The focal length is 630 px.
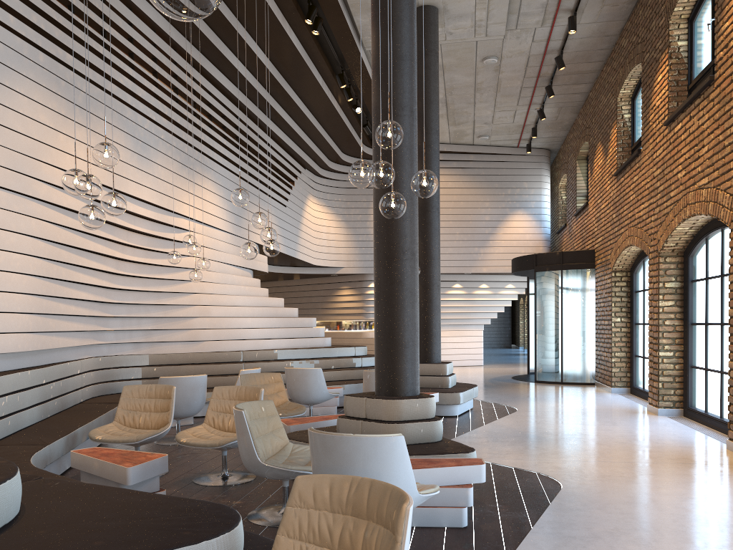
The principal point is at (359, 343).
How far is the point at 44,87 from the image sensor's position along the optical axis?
6.07 m

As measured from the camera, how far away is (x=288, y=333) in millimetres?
10830

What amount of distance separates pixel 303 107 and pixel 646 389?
836 cm

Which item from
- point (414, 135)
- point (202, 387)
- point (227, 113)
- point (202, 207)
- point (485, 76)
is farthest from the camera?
point (485, 76)

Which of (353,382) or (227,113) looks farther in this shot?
(227,113)

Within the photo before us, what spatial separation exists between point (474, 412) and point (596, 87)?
7630mm

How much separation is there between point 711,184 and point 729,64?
1.17 metres

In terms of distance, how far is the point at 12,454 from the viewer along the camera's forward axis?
4.64 meters

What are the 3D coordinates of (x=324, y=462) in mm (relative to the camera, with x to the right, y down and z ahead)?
(-175, 601, 3189)

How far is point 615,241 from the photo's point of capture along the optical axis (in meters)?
11.1

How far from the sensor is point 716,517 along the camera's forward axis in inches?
164

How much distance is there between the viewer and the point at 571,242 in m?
15.9

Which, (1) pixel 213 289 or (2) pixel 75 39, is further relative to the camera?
(1) pixel 213 289

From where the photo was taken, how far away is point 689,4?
7845 mm

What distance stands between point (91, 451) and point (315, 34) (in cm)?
753

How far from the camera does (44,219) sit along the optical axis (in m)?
6.10

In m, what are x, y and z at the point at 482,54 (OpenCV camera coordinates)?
(2.22, -5.21, 11.39)

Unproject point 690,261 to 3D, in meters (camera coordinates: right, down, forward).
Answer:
(4.40, -1.08, 8.38)

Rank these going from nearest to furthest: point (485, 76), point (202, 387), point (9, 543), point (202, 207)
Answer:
point (9, 543), point (202, 387), point (202, 207), point (485, 76)

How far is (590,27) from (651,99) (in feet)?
7.58

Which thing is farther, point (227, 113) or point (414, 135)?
point (227, 113)

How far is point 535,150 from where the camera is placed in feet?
57.4

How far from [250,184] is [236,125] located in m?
1.11
